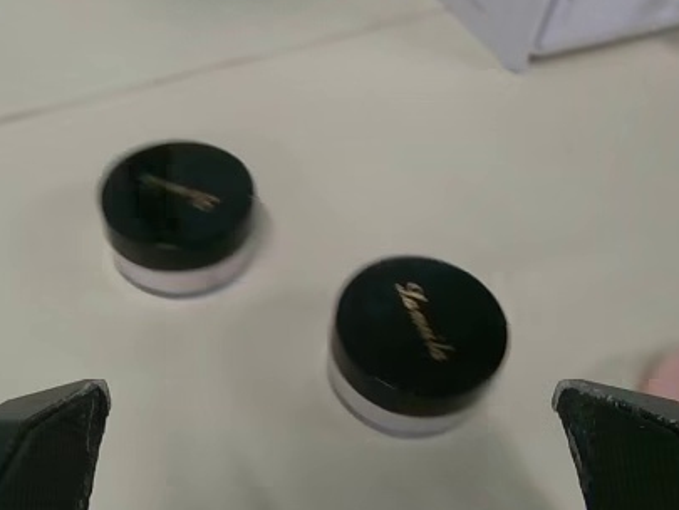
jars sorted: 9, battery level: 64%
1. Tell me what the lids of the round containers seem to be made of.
Glossy plastic
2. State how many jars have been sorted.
9 jars
3. For my lab report, what is the width of the compacts at (414, 338) in inches?
2.0in
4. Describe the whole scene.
Two small round jars with glossy black lids and gold script lettering sit apart on a pale surface. Dark gripper fingers show at the lower left and right corners. Part of a whitish object is at the top right, and a bit of something pink is at the right edge.
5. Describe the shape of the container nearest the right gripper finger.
It is a short, wide cylinder with a flat, round top.
